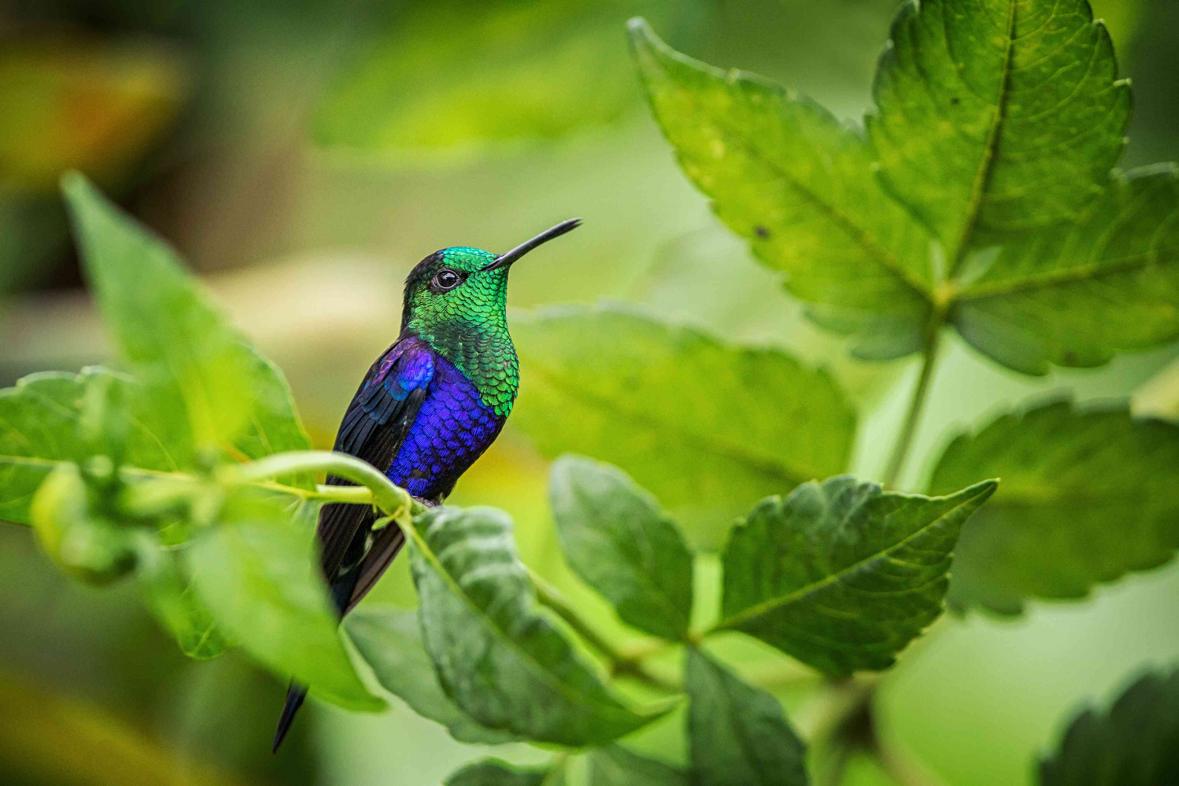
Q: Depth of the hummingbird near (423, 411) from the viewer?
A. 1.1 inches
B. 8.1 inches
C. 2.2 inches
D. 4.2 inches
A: B
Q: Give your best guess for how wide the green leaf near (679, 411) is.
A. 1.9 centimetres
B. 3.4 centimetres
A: B
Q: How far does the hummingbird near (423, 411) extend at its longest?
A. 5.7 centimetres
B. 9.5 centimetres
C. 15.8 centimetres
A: B
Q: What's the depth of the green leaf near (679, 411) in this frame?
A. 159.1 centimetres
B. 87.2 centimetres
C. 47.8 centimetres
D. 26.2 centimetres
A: D
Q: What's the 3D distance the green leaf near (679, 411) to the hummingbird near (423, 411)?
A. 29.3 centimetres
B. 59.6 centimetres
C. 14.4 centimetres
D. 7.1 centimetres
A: D
